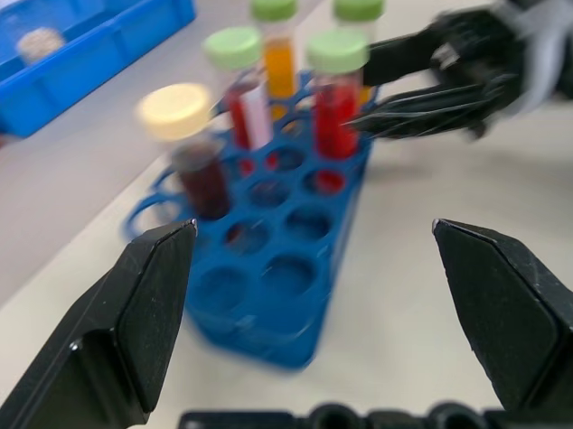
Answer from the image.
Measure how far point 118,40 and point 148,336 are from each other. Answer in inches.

Best guess: 19.4in.

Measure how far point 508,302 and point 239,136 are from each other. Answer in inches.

Best guess: 8.2in.

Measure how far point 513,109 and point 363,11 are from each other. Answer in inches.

Best guess: 4.4in.

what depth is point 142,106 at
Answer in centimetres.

17.0cm, roughly.

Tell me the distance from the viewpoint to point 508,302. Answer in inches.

Looks like 2.8in.

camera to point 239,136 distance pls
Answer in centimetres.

Depth: 25.0cm.

